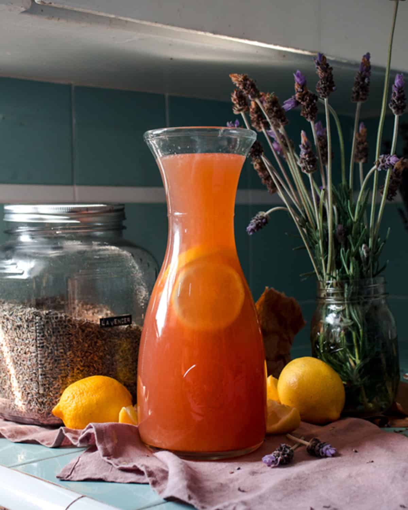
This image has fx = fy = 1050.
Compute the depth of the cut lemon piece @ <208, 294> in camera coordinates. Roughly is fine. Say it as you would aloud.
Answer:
eighty-two centimetres
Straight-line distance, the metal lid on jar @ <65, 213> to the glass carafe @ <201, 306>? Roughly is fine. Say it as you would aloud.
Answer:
nineteen centimetres
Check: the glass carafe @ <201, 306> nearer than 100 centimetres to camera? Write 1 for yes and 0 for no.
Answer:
1
